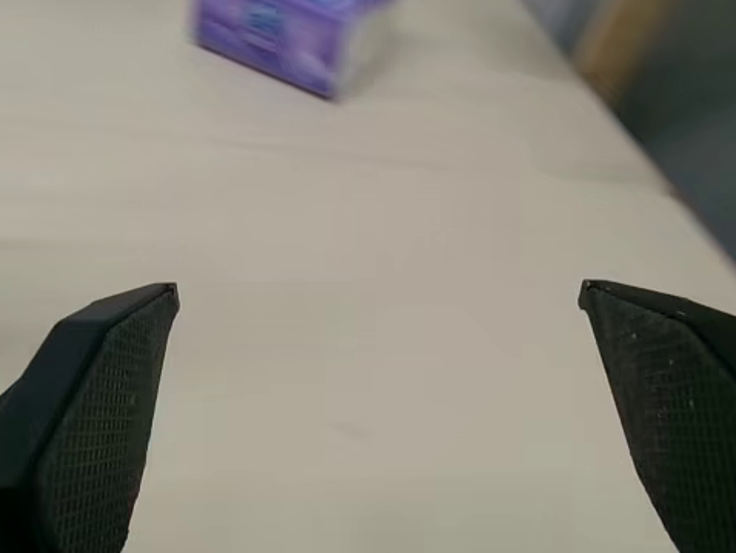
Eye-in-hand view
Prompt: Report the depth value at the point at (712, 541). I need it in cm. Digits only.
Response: 7.5

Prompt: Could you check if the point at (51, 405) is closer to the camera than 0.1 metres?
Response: yes

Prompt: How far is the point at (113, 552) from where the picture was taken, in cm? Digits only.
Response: 7.4

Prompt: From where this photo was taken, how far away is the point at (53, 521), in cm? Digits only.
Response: 6.0

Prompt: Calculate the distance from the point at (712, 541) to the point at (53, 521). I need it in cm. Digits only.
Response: 7.4

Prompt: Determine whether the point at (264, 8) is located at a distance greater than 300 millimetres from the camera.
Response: yes

